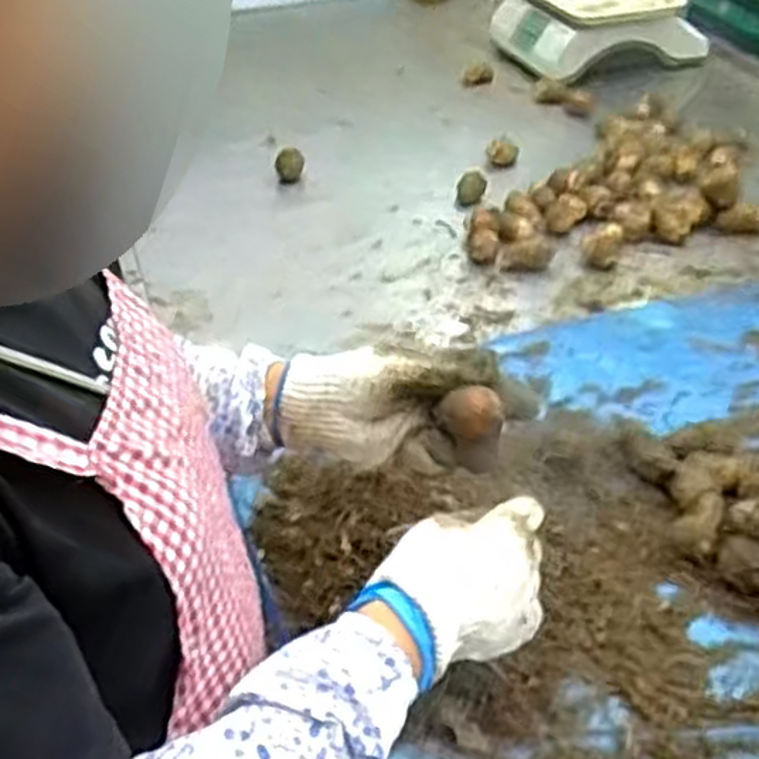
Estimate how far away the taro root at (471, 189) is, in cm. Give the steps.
Opposite edges: (470, 169), (470, 207)
True size ≈ 5.0 cm
Apparent size = 207 - 169 = 38 px
Focal length ≈ 970 px
Distance from the camera = focal length * true size / apparent size = 970 * 5.0 / 38 = 127.6 cm
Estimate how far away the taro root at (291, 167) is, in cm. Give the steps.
Opposite edges: (288, 146), (288, 185)
True size ≈ 5.4 cm
Apparent size = 185 - 146 = 39 px
Distance from the camera = focal length * true size / apparent size = 970 * 5.4 / 39 = 134.3 cm
